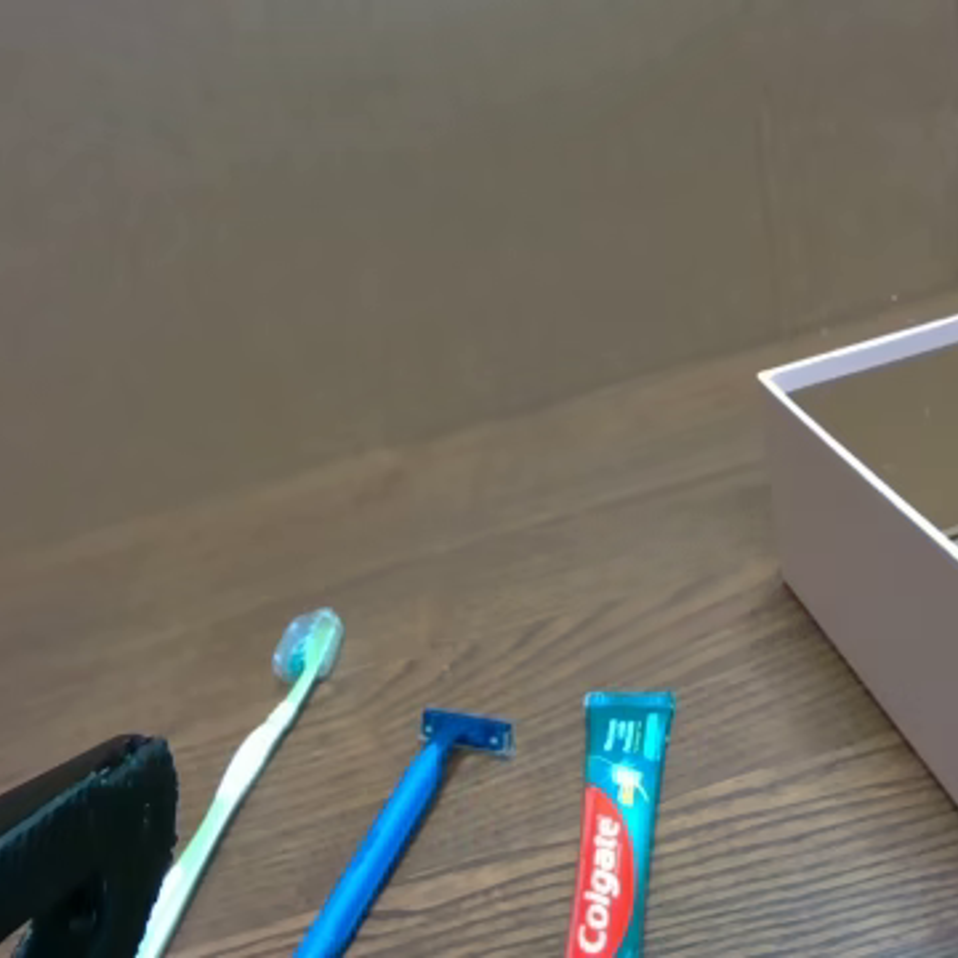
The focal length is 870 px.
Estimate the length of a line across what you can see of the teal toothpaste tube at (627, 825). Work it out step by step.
True span ≈ 2.3 cm
Opposite edges: (585, 822), (654, 827)
Span in pixels = √((654 - 585)² + (827 - 822)²) = 69 px
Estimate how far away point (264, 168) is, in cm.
51.5
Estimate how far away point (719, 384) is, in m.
0.588
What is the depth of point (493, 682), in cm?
37.9
